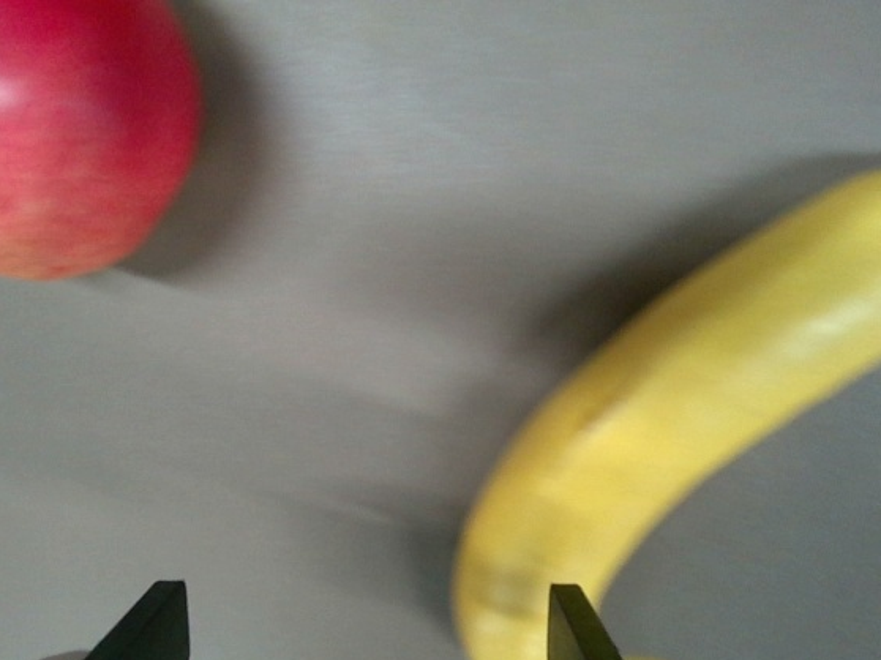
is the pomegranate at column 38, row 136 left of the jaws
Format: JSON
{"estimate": true}
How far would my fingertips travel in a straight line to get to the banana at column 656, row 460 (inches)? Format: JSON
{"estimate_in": 3.3}
